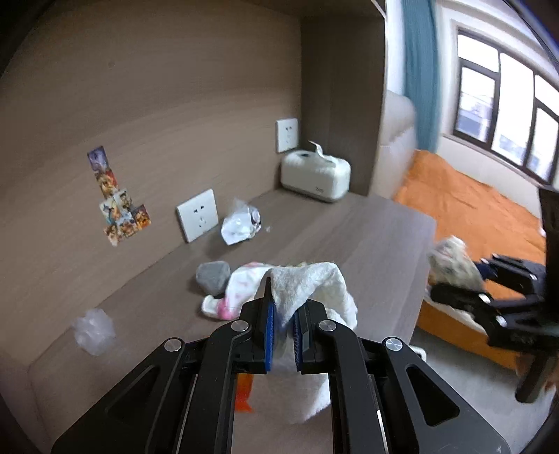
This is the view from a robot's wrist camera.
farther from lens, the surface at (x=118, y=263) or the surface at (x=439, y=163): the surface at (x=439, y=163)
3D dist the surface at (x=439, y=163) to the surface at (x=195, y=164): 1.894 meters
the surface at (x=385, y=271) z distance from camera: 0.348 meters
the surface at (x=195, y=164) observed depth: 0.364 meters
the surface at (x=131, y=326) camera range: 0.259 meters
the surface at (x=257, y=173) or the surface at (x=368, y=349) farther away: the surface at (x=257, y=173)
